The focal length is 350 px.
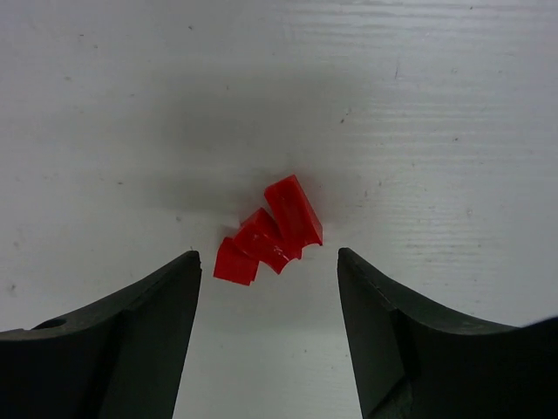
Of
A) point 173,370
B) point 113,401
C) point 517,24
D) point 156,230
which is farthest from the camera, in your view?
point 156,230

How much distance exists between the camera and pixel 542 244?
169 millimetres

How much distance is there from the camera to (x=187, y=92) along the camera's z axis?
0.514 feet

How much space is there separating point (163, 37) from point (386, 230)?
137mm

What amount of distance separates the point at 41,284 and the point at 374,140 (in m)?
0.211

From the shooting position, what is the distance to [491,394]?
0.152 ft

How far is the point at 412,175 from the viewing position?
0.530 feet

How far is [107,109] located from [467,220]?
0.597 feet

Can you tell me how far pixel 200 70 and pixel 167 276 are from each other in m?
0.093

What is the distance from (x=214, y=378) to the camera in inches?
8.93

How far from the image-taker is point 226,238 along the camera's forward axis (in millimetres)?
178

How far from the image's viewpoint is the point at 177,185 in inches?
6.89

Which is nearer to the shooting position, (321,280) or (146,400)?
(146,400)

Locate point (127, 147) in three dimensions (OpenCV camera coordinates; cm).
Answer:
(-7.6, -3.2, 17.0)

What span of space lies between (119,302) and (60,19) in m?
0.135

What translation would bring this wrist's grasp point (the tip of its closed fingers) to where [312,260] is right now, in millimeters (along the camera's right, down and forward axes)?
(22, 7, 35)

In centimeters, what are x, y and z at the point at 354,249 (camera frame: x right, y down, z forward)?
(3.8, 1.9, 18.0)

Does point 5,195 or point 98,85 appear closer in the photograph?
point 98,85

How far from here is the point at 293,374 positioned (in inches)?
8.61

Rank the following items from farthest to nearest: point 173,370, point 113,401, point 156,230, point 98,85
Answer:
point 156,230 > point 98,85 > point 173,370 > point 113,401

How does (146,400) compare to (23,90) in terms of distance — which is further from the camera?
(23,90)

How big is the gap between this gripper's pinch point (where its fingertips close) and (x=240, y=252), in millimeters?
30

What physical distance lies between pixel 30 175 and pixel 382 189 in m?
0.182

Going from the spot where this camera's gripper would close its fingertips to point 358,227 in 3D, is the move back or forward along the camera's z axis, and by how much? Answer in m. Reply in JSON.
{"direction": "forward", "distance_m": 0.026}

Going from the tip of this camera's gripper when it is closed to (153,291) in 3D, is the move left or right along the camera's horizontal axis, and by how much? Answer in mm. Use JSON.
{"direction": "left", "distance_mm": 31}

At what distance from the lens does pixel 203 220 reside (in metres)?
0.181

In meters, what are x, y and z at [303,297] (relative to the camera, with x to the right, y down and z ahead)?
(0.013, 0.048, 0.194)
